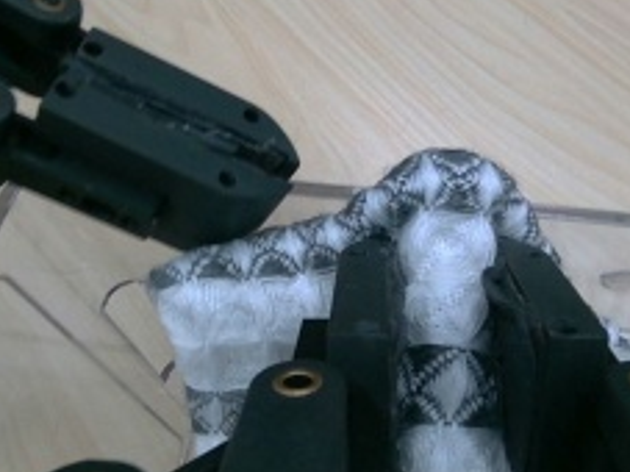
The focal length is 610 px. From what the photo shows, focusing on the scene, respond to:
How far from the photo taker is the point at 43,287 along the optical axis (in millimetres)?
266

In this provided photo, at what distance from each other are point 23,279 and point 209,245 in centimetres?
20.4

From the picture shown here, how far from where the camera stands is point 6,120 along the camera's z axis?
0.302 ft

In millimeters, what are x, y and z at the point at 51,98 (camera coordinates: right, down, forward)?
(-38, -20, 94)

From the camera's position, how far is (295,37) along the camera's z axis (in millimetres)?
330

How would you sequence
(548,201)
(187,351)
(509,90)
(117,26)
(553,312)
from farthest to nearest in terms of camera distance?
(117,26) → (509,90) → (548,201) → (187,351) → (553,312)

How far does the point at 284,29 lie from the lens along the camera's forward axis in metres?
0.334

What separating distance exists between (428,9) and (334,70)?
70 mm

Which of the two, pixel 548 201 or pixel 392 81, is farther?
pixel 392 81

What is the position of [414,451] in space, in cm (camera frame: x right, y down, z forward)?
(1.4, 3.0, 8.2)

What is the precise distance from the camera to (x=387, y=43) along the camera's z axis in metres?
0.325

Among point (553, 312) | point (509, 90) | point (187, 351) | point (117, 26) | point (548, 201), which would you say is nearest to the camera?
point (553, 312)

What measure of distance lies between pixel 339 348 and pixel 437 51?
282 mm

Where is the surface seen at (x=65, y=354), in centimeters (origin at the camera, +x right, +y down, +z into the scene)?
(-9.8, 4.7, 25.0)

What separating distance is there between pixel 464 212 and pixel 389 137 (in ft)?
0.706

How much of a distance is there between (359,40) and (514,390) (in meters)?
0.282

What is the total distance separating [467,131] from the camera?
0.292m

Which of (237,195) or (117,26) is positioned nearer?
(237,195)

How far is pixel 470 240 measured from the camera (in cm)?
8.1

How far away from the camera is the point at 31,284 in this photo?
0.875 feet

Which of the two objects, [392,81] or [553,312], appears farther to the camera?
[392,81]

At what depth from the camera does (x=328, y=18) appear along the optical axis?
33.6cm

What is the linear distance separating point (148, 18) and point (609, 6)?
25.9cm
